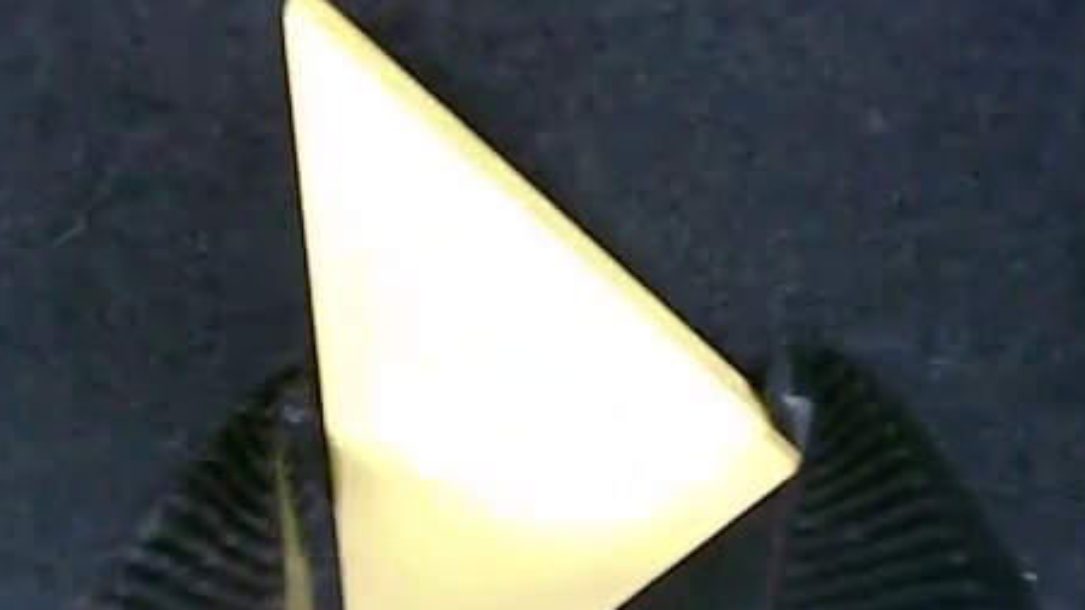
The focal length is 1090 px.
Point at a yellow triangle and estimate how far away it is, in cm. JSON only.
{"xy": [538, 440], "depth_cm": 11.3}
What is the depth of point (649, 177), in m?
0.108
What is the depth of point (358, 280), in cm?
10.7
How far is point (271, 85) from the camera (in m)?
0.104
